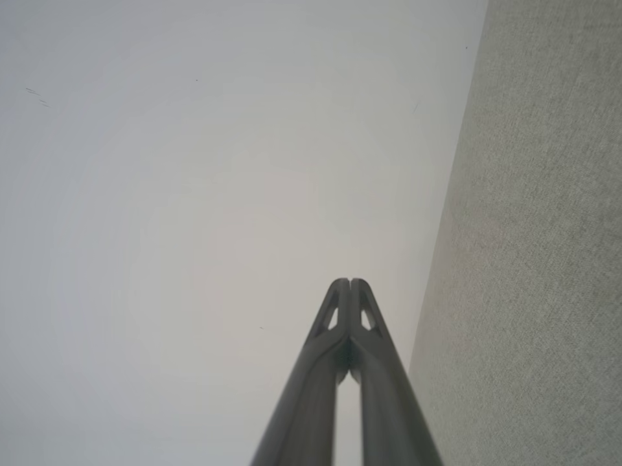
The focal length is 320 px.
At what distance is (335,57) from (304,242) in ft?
1.032

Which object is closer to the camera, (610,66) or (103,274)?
(610,66)

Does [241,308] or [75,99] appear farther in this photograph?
[241,308]

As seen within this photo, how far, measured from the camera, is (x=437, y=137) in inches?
20.02

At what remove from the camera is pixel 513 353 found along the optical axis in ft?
0.657

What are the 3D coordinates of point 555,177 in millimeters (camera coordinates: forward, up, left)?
(163, 31, -135)

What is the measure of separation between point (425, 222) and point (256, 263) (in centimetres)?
32.9

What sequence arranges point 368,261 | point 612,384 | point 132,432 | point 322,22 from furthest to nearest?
1. point 132,432
2. point 368,261
3. point 322,22
4. point 612,384

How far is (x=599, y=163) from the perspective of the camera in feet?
0.440

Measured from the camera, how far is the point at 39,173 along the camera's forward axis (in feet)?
1.915

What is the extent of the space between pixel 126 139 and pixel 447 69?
1.701ft

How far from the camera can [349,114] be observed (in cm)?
50.9

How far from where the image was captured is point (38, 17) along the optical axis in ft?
1.563

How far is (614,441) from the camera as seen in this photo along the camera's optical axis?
123mm

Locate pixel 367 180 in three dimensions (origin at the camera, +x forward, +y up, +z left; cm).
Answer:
(55.0, 9.1, -9.7)

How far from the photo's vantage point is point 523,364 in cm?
18.9

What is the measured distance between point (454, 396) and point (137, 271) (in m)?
0.602

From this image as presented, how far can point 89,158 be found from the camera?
56.7 centimetres

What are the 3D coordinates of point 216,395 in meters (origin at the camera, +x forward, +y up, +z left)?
(0.809, -0.398, 0.230)

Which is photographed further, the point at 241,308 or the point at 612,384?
the point at 241,308

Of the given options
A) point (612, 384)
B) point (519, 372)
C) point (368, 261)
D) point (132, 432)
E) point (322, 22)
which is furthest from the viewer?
point (132, 432)

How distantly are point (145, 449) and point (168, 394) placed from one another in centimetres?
25.9

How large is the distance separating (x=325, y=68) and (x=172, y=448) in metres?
1.036
